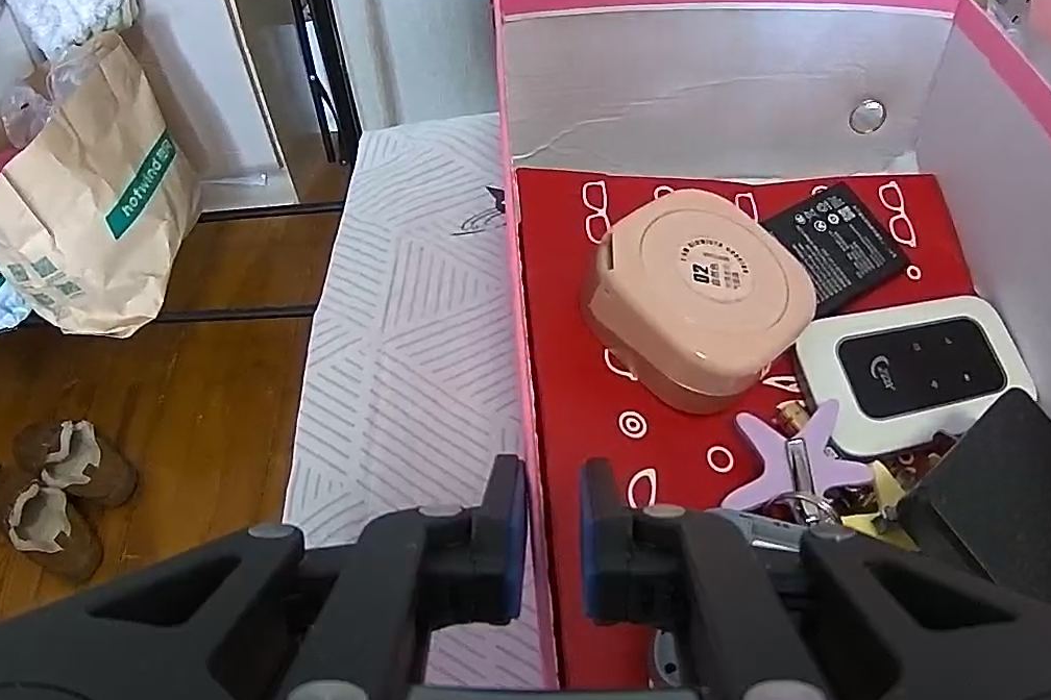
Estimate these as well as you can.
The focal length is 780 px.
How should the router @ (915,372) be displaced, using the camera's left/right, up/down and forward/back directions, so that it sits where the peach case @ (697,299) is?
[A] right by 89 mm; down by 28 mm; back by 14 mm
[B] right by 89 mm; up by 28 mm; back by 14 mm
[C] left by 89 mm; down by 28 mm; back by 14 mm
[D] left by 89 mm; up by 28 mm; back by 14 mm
D
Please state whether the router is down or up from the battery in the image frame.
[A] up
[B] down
B
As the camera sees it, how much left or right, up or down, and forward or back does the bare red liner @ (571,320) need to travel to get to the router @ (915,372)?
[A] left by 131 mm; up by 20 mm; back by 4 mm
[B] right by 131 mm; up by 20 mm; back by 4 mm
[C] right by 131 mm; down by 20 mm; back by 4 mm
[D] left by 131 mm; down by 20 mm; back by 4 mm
C
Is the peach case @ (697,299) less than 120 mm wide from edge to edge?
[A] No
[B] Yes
B
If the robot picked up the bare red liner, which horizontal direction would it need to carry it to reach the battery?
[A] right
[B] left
A
